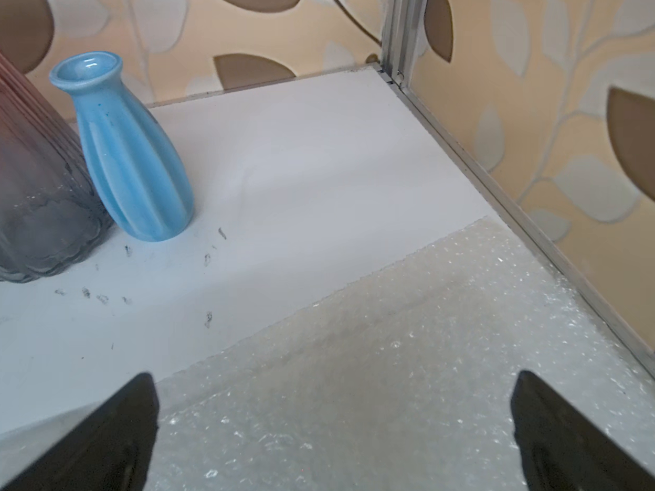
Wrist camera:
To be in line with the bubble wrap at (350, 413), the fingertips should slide 0.5 inches right.
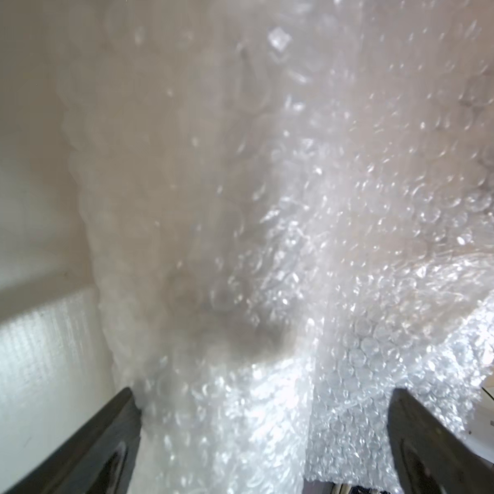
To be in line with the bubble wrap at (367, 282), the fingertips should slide 1.9 inches right.
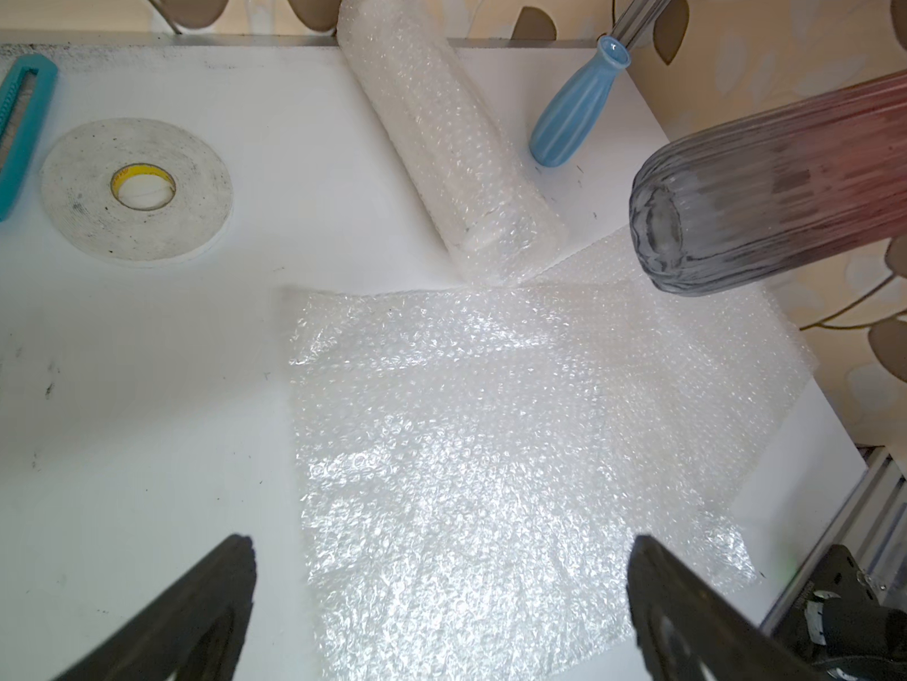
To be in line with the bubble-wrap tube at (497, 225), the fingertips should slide 1.9 inches right.
